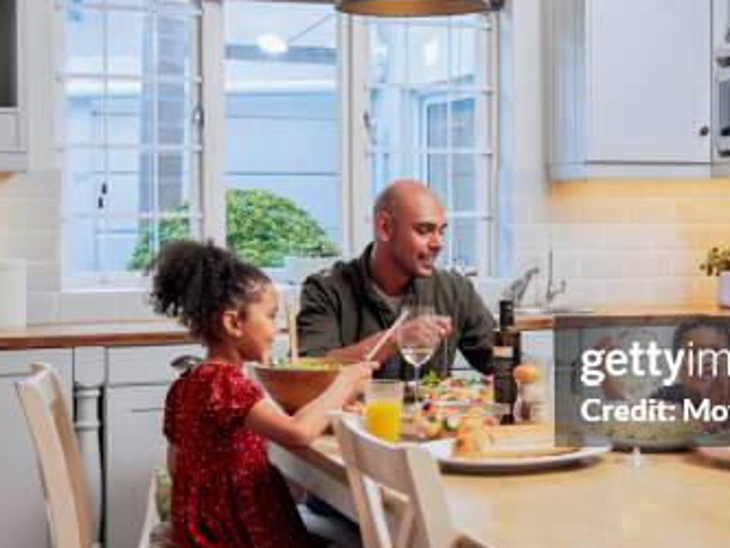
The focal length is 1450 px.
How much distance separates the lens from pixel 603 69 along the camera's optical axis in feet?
17.6

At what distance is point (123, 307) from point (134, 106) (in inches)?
29.4

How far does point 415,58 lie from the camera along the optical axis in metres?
5.66

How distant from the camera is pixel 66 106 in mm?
5213

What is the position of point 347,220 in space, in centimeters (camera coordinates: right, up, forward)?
(-7, 20, 553)

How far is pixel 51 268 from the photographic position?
5.05 meters

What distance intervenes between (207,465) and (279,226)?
2713mm

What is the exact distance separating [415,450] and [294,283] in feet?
11.3

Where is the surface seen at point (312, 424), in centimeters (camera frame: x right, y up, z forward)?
(-10, -29, 280)

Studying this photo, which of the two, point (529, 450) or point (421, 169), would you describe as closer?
point (529, 450)

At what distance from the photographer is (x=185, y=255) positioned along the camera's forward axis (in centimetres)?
297

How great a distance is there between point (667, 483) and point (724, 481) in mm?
100

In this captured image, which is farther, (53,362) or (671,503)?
(53,362)

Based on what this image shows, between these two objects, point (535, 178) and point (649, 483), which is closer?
point (649, 483)

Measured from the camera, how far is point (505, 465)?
2.52 metres

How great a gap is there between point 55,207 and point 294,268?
0.90m

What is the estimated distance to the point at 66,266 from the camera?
17.2 feet

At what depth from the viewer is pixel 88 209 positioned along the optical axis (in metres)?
5.26

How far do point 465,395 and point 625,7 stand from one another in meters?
2.56

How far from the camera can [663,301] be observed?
581 cm

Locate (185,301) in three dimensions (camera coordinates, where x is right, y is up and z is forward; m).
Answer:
(-0.36, -0.05, 2.95)

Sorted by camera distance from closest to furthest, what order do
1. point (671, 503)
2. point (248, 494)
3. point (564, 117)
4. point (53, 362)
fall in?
point (671, 503)
point (248, 494)
point (53, 362)
point (564, 117)

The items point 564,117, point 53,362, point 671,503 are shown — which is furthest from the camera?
point 564,117
